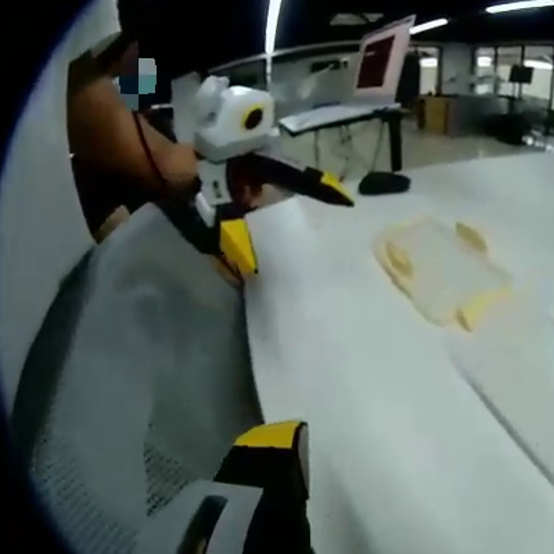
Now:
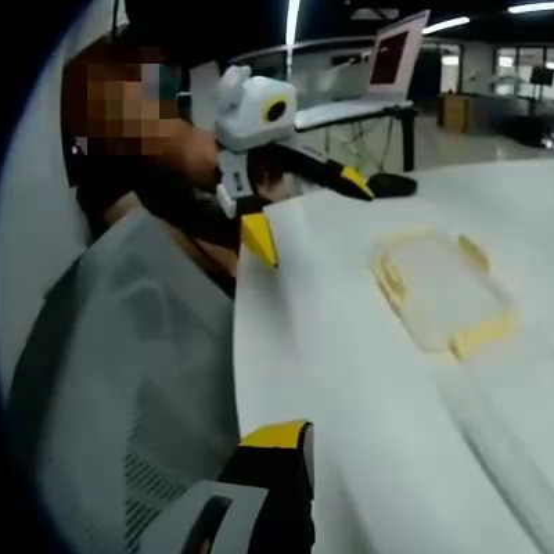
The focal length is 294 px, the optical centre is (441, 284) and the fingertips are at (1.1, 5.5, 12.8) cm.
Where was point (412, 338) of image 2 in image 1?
[419, 312]
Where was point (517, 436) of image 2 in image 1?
[526, 394]
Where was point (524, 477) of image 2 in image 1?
[534, 429]
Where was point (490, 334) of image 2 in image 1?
[493, 306]
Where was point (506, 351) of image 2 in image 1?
[509, 320]
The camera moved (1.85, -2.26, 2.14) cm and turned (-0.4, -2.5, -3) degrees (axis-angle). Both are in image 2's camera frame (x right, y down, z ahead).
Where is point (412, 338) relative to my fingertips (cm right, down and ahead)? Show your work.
Match in image 1: (419, 312)
Lens distortion: small
With the camera's turn undone = (419, 312) rotated by (0.4, 2.5, 3) degrees = (430, 309)
Disparity in y = 309 - 338 = -29 px
Pixels from centre = 309 - 284 = 25 px
Depth = (focal length × move down - pixels from centre × move ahead) / disparity = (294 × (-2.26) - 25 × 2.14) / (-29) = (-664.44 - 53.5) / (-29) = -717.94 / (-29) = 24.8 cm
Right of the camera = (x - centre x) × depth / focal length = (412 - 441) × 24.8 / 294 = -2.4 cm
Down from the camera = (y - centre y) × depth / focal length = (338 - 284) × 24.8 / 294 = 4.6 cm
Offset = (right, down, depth) - fingertips = (-2.4, 4.6, 24.8) - (1.1, 5.5, 12.8) = (-3.5, -0.9, 12.0) cm
Between the fingers? no
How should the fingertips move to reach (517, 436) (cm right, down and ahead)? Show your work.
Match in image 1: (526, 394)
Lens distortion: too large to triangulate
Depth ≈ 18.5 cm
Right of the camera ≈ 5.4 cm
Down from the camera ≈ 10.9 cm
Offset = (right, down, depth) - fingertips = (5.4, 10.9, 18.5) - (1.1, 5.5, 12.8) = (4.3, 5.4, 5.7) cm
Between the fingers? no
